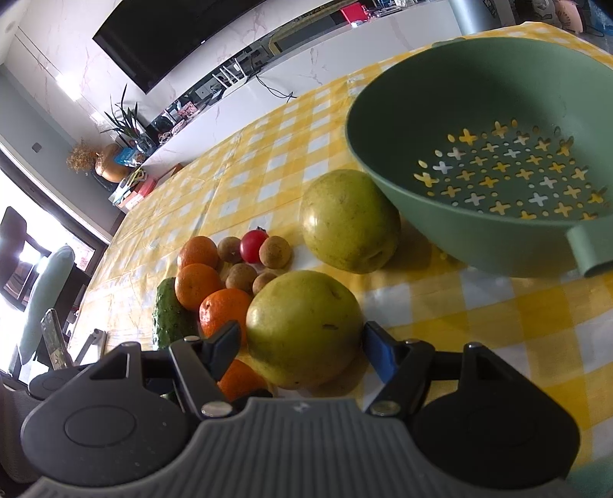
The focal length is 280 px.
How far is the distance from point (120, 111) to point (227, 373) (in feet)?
8.006

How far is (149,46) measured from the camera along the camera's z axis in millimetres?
1298

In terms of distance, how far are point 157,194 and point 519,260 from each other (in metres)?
0.699

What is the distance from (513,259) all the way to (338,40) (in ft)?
5.343

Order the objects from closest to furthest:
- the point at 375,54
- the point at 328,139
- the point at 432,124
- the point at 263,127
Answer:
the point at 432,124, the point at 328,139, the point at 263,127, the point at 375,54

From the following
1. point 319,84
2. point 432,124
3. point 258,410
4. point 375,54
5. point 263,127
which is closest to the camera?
point 258,410

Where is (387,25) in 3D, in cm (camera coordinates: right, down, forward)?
(45.4, -123.6, 110.3)

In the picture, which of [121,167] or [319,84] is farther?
[121,167]

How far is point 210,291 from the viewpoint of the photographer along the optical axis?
0.242m

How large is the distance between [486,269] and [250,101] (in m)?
1.758

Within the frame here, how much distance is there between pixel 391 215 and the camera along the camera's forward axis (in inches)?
6.06

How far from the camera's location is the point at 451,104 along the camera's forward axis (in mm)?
182

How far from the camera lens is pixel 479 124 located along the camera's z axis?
188 mm

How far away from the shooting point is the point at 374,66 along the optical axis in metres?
0.392

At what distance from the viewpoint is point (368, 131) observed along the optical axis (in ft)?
0.518

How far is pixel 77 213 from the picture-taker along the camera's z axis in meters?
2.066

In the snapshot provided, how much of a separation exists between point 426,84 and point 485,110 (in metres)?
0.058

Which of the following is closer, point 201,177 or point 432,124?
point 432,124

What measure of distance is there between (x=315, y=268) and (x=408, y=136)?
122 millimetres

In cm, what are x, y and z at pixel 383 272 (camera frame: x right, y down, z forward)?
(5.3, 0.9, 18.1)

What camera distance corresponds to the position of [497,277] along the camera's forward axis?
13.6 centimetres

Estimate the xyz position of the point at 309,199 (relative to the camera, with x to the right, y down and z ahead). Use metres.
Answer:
(0.005, -0.036, 0.173)

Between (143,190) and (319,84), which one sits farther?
(143,190)
